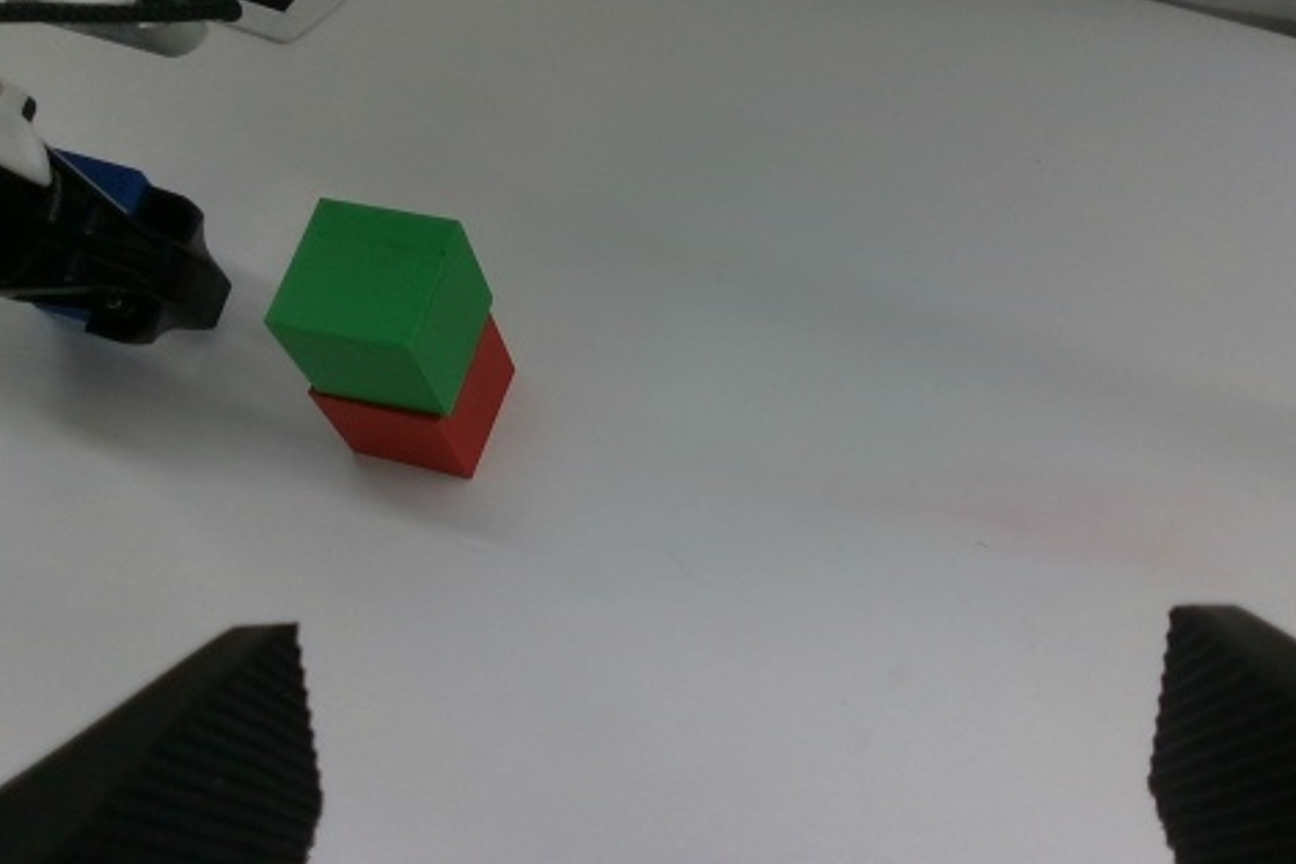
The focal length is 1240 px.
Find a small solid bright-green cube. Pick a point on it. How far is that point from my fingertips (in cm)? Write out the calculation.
Where the fingertips would meet: pixel (760, 710), depth ~ 11.9 cm
Small solid bright-green cube: pixel (381, 301), depth ~ 40.4 cm
Ahead = object depth - fingertip depth = 40.4 - 11.9 = 28.5 cm
Right of the fingertips ~ -10.5 cm
Down from the fingertips ~ -5.6 cm
Distance = sqrt(ahead**2 + right**2 + down**2) = sqrt(28.5**2 + (-10.5)**2 + (-5.6)**2) = 30.9 cm
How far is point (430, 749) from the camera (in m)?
0.424
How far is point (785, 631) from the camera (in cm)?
43.4
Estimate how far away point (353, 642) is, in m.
0.444
